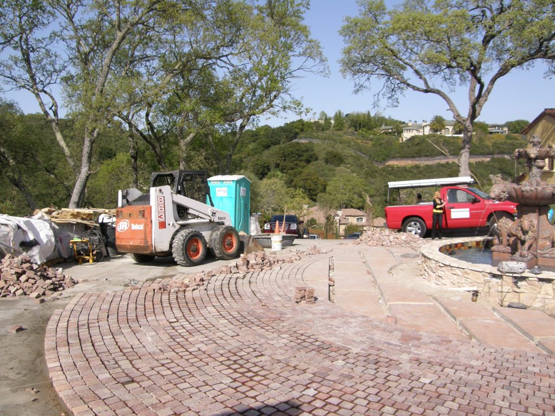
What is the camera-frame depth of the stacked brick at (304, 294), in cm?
680.9
